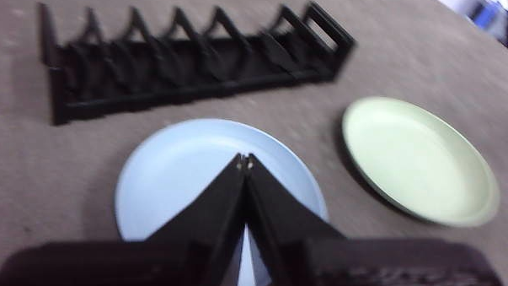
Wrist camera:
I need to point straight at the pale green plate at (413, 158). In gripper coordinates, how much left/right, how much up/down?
The sideways and vertical offset from the gripper's axis to the pale green plate at (413, 158) is 22.4 cm right and 19.3 cm down.

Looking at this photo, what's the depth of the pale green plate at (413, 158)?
The distance from the camera to the pale green plate at (413, 158) is 51.0 cm.

